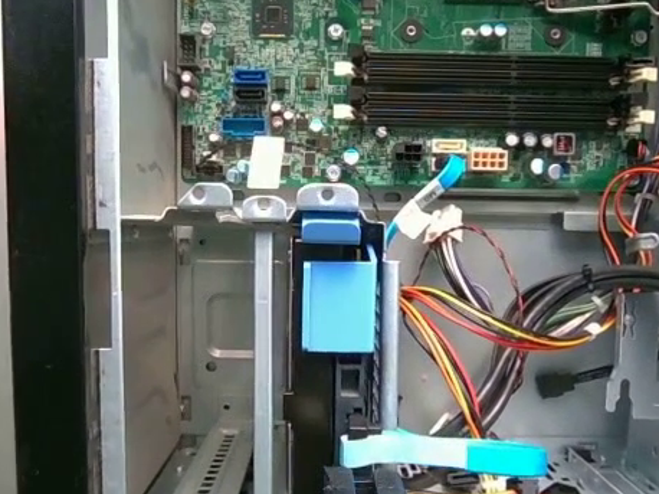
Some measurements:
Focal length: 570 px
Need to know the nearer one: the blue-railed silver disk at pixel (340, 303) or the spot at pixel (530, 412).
the blue-railed silver disk at pixel (340, 303)
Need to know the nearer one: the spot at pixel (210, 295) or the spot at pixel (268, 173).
the spot at pixel (268, 173)
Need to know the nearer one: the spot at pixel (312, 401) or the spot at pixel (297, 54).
the spot at pixel (312, 401)
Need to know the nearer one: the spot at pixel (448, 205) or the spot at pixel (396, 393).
the spot at pixel (396, 393)
